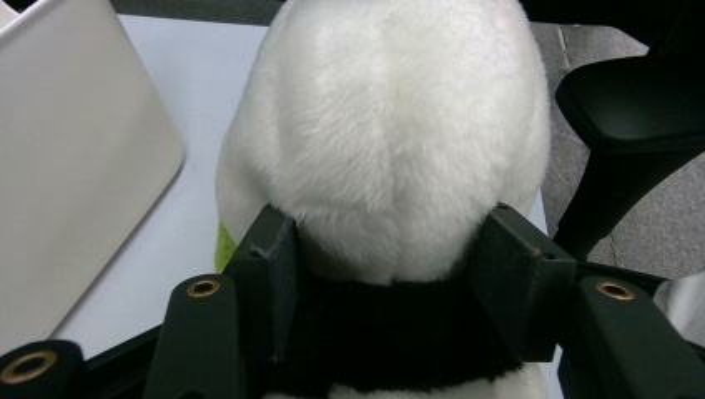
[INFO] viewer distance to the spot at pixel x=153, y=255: 248 millimetres
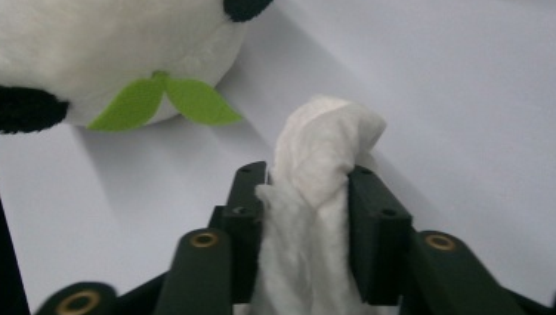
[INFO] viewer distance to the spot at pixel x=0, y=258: 254 millimetres
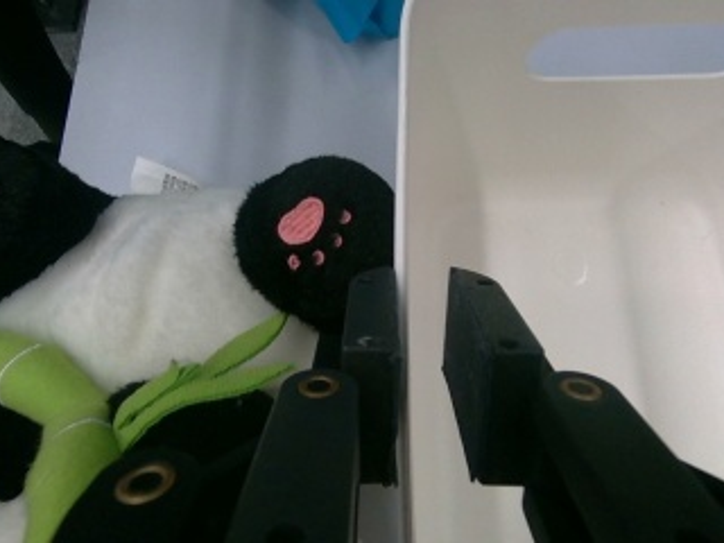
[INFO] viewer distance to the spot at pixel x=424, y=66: 164 millimetres
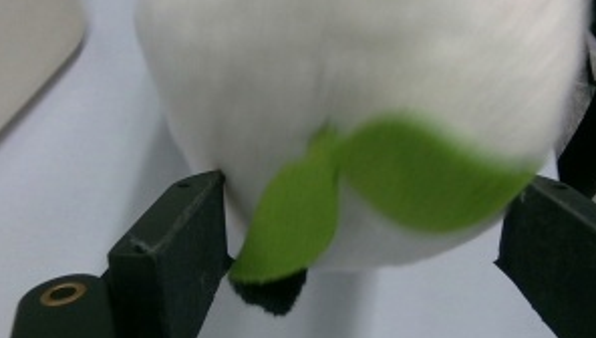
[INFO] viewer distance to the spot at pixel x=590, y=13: 269 millimetres
